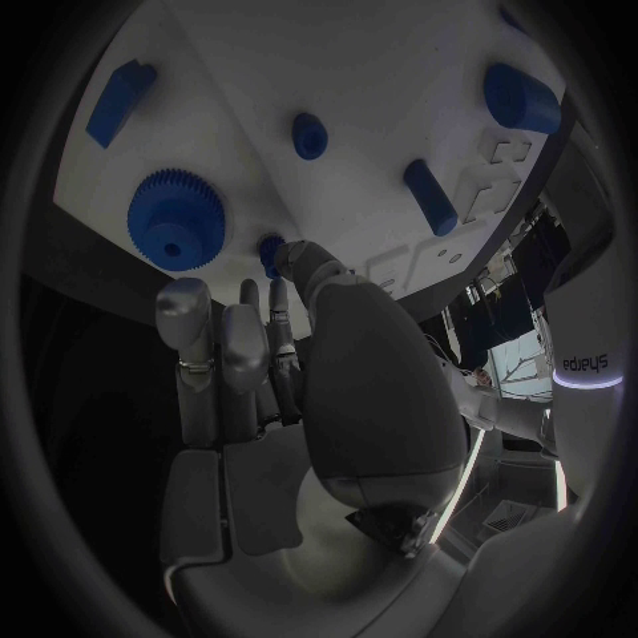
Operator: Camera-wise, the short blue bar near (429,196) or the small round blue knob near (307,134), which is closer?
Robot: The small round blue knob, it seems.
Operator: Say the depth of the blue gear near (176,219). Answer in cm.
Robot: The blue gear near (176,219) sits about 6.7 centimetres away.
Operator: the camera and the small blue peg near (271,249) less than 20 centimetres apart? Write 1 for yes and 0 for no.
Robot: 1
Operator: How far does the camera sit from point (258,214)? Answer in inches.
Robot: I'd estimate 4.2 inches.
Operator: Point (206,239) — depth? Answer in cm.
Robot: 9.2 centimetres or so.
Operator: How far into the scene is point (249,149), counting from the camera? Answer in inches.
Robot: It's roughly 2.7 inches from the lens.
